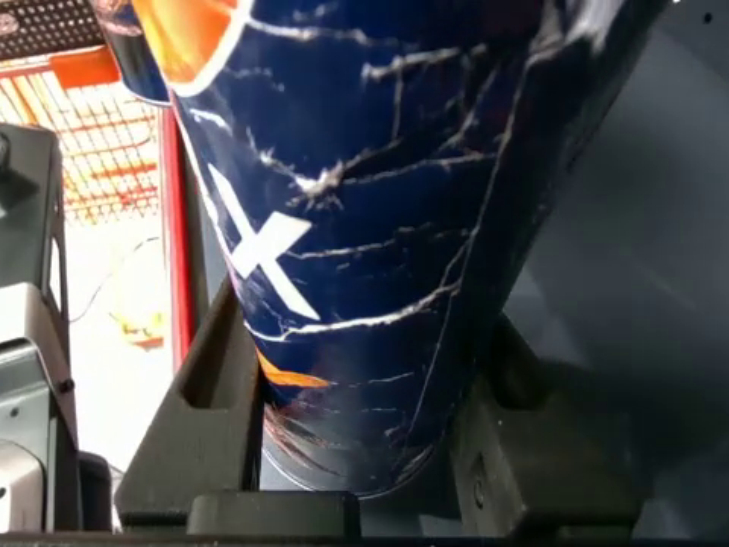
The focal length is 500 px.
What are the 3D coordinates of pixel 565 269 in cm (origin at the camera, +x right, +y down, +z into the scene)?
(8.8, -0.2, 22.8)

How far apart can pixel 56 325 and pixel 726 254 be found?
0.426 m

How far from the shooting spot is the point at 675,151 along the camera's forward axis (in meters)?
0.276

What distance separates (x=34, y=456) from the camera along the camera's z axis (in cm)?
30.6

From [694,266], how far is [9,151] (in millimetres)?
512

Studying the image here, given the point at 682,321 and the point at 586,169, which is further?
the point at 586,169

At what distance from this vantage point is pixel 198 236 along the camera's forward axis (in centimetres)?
22.8

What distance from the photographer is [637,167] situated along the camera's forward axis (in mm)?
268

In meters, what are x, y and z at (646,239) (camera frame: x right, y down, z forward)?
(0.128, -0.016, 0.240)

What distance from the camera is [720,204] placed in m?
0.253

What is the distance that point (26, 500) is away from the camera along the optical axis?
0.882 feet

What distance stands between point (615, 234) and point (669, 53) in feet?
0.531

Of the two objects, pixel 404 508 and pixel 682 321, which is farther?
pixel 682 321

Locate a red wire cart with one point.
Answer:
[90,70]

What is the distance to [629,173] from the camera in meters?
0.265

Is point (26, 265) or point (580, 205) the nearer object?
point (580, 205)

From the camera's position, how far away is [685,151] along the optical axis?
0.276m

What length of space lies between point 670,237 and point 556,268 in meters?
0.058
